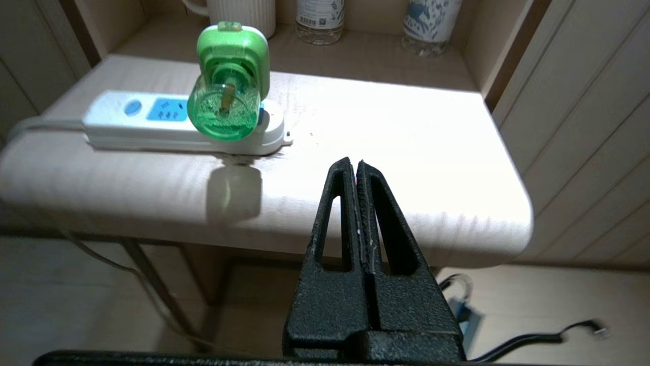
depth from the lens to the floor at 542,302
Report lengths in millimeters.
1032 millimeters
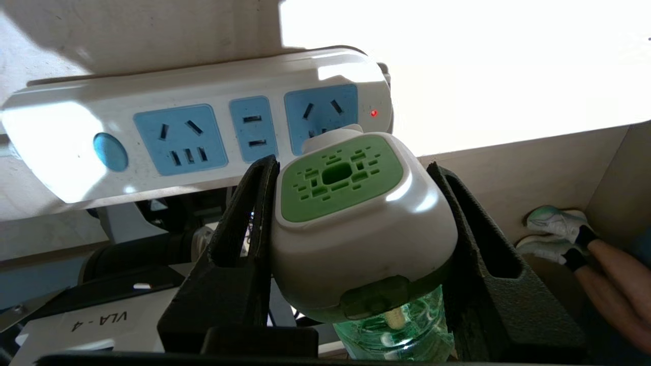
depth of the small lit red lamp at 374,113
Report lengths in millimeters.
171 millimeters
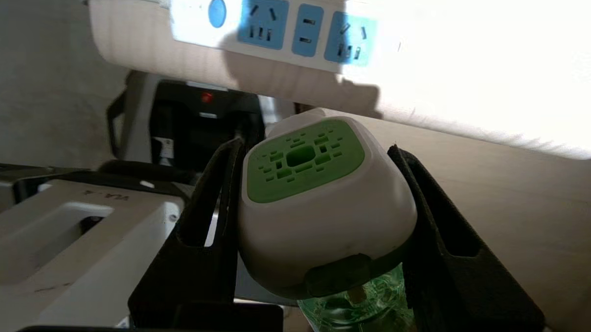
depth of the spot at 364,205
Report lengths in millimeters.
78 millimeters
